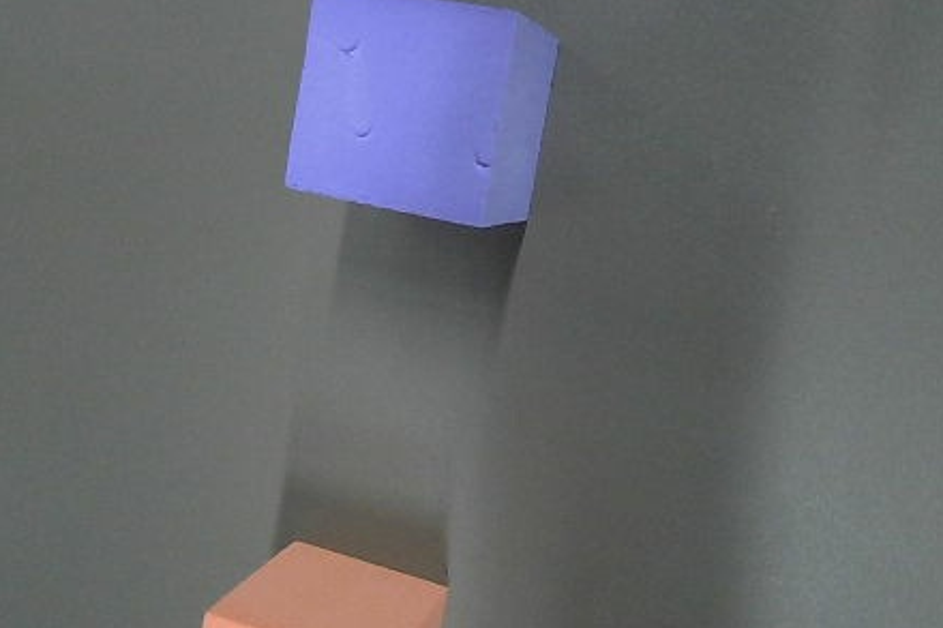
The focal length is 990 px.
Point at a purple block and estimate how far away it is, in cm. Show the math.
Position in the image: (423, 95)
Edge pixels: (403, 211), (438, 0)
Size in pixels = √((438 − 403)² + (211 − 0)²) = 214 px
True size ≈ 5.9 cm
Depth = focal length × true size / size in pixels = 990 × 5.9 / 214 = 27.3 cm
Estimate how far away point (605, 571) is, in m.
0.333
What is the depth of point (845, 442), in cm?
30.9
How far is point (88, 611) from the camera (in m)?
0.391
